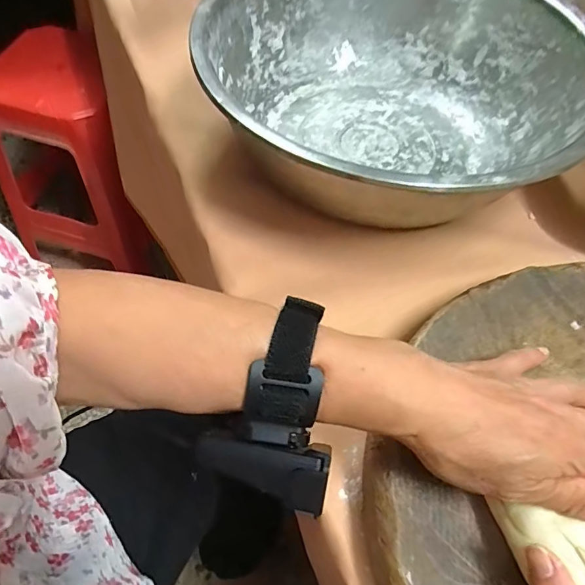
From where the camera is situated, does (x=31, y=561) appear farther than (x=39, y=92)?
No

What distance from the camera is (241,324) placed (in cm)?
21.5

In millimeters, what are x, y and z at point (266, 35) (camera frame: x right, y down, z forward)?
(-30, -263, 498)

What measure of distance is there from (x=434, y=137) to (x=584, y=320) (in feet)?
0.838

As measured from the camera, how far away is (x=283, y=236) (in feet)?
1.327

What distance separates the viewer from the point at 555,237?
44.8cm

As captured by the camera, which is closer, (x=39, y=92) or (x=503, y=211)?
(x=503, y=211)

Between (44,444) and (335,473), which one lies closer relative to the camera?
(44,444)

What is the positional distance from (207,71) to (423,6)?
29.1 cm

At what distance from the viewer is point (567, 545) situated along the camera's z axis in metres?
0.217

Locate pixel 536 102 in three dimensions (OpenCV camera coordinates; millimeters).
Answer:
(227, -175, 474)

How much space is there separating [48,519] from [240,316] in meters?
0.248

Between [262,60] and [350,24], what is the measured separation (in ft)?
0.376

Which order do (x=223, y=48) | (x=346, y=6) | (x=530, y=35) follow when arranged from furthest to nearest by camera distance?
(x=346, y=6)
(x=530, y=35)
(x=223, y=48)

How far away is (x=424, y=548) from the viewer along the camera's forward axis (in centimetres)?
23.7

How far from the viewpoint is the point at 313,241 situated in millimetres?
398

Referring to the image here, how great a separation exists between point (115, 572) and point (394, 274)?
0.318 m

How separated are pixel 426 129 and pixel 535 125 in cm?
10.1

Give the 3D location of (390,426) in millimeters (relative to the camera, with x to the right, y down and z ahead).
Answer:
(47, 66, 217)

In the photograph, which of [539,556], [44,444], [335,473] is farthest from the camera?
[335,473]

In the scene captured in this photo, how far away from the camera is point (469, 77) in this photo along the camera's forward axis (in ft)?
1.757

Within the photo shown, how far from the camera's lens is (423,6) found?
20.67 inches

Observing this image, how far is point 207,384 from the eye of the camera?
0.206 metres
